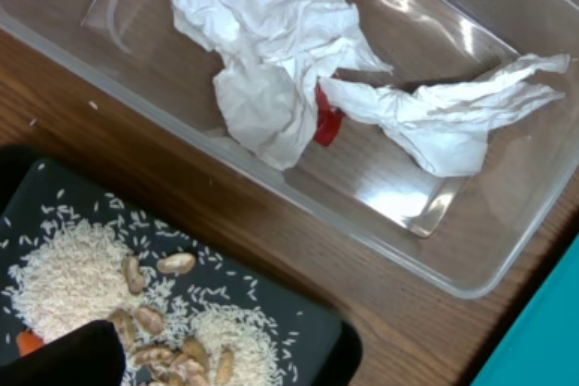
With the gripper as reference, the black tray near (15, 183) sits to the left.
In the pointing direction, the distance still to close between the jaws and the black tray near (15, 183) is 8.6 in.
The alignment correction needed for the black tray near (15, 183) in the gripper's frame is 9.1 in left and 3.0 in down.
